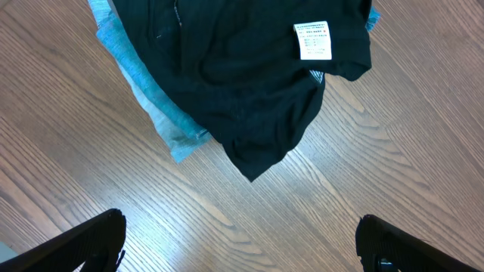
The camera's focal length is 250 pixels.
> Fingertips: closer than 90 mm to the black fabric near column 225, row 66?
no
> I need the distance from the fingertips to the small white tag. Measure in millimetres. Reply in plain English.
Estimated at 157 mm.
